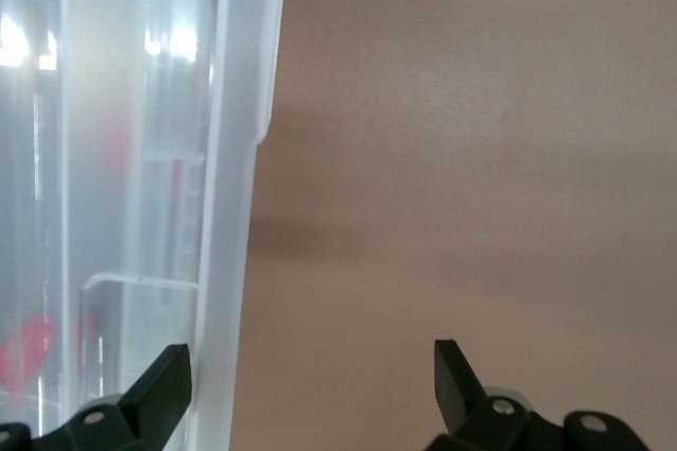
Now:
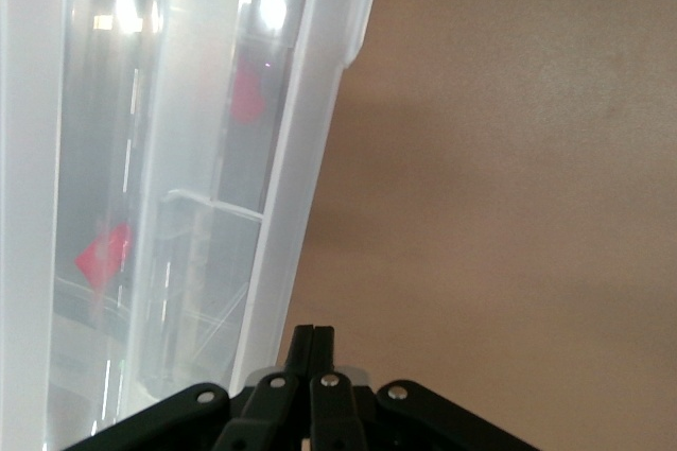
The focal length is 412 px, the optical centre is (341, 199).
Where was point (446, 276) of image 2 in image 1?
[385, 313]
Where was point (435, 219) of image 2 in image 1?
[370, 264]
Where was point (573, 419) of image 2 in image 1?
hidden
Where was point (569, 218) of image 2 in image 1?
[481, 248]
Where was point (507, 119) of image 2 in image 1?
[423, 171]
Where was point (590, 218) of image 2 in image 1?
[498, 246]
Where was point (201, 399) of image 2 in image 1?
on the gripper
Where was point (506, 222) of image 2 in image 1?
[432, 259]
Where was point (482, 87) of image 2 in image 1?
[399, 145]
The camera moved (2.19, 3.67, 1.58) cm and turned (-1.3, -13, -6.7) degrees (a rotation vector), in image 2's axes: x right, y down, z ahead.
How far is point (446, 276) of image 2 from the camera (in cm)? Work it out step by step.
In image 1: (385, 313)
Lens distortion: small
Corrected for the turn = (385, 313) rotated by (1.3, 13, 6.7) degrees = (469, 318)
Shift in y = 318 - 276 = 42 px
Pixels from centre = 318 - 199 = 119 px
Depth = (focal length * move down - pixels from centre * move ahead) / shift = (412 * 3.67 - 119 * 1.58) / 42 = (1512.04 - 188.02) / 42 = 1324.02 / 42 = 31.5 cm
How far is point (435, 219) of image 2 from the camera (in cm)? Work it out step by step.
In image 1: (370, 264)
Lens distortion: small
Corrected for the turn = (370, 264) rotated by (1.3, 13, 6.7) degrees = (459, 266)
Shift in y = 266 - 219 = 47 px
Pixels from centre = 266 - 199 = 67 px
Depth = (focal length * move down - pixels from centre * move ahead) / shift = (412 * 3.67 - 67 * 1.58) / 47 = (1512.04 - 105.86) / 47 = 1406.18 / 47 = 29.9 cm
